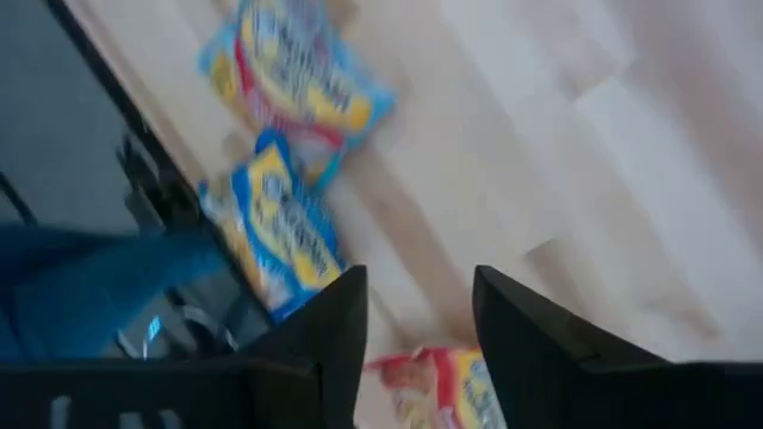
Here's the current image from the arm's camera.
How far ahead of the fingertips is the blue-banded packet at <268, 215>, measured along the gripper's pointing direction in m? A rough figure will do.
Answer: 0.19 meters
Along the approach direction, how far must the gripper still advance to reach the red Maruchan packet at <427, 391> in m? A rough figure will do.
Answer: 0.16 meters
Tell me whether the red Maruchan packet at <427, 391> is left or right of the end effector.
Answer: right
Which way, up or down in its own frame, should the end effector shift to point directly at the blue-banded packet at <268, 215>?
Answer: down
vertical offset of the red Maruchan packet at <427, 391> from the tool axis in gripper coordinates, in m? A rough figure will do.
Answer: down 0.20 meters
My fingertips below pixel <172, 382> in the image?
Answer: no
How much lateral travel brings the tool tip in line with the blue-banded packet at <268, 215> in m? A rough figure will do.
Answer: left 0.10 meters
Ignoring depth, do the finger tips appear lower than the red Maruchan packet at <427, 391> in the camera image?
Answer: no
